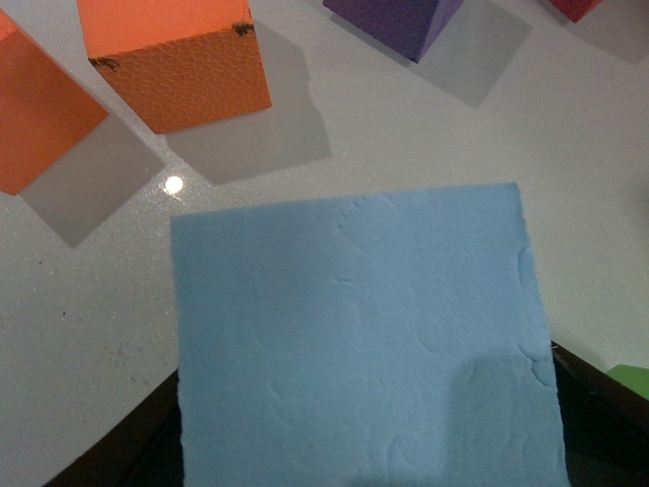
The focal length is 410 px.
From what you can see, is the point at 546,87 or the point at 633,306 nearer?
the point at 633,306

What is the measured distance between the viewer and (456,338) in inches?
2.57

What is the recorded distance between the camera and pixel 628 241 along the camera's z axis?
19.6cm

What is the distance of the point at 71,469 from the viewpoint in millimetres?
63

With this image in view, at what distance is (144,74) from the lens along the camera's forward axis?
153 mm

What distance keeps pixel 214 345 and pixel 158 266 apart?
0.142m

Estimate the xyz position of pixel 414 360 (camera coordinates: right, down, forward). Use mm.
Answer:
(14, 18, 64)

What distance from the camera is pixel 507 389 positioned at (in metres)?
0.064

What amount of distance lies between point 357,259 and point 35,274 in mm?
191

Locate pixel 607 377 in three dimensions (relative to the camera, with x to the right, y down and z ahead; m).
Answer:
(0.057, 0.026, 0.081)

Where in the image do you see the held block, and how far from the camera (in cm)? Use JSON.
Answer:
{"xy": [365, 345], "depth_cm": 6.5}

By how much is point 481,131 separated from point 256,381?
0.188 metres

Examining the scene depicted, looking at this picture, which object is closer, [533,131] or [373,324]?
[373,324]

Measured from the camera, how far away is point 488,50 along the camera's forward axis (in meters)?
0.215

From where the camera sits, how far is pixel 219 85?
0.174m

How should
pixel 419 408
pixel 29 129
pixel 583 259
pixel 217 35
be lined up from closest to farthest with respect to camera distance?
pixel 419 408
pixel 217 35
pixel 29 129
pixel 583 259

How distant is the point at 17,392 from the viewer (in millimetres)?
183

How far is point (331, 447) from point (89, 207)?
18.6cm
